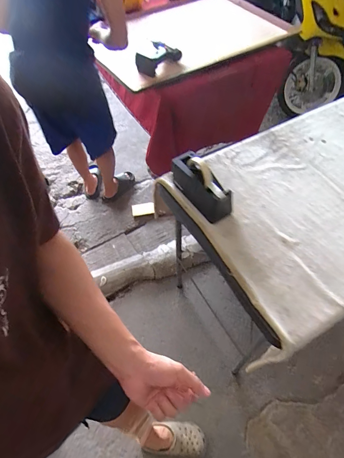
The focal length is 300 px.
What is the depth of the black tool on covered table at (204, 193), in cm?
83.5
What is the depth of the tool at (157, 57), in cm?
130.5
